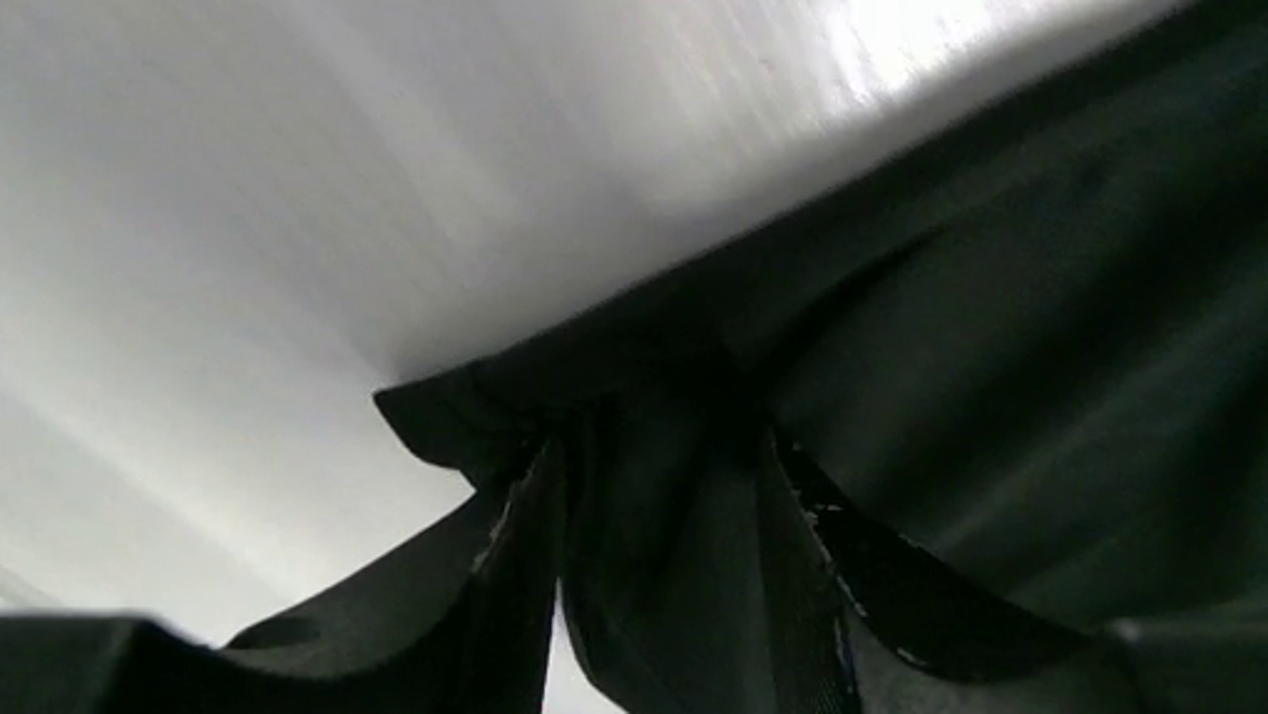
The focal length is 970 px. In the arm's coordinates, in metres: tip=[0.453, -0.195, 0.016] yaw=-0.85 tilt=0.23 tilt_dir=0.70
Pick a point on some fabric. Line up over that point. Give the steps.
Fabric: pixel (1115, 344)
Going straight down, the gripper lands at: (655, 434)
Offset right in the image ~ 0.067 m
Offset up in the image ~ 0.016 m
Image right, in the arm's axes = (cos(yaw), sin(yaw)) = (cos(-0.85), sin(-0.85)) = (0.660, -0.751)
Image up, in the arm's axes = (-sin(yaw), cos(yaw)) = (0.751, 0.660)
Move = offset right * image right + offset up * image up = 0.067 * (0.660, -0.751) + 0.016 * (0.751, 0.660) = (0.056, -0.040) m
New position = tip + move = (0.453, -0.195) + (0.056, -0.040) = (0.509, -0.235) m
Length of the move = sqrt(0.056**2 + (-0.040)**2) = 0.069 m
Lined up before moving (within 0.02 m)? 0.069 >= 0.02, so no
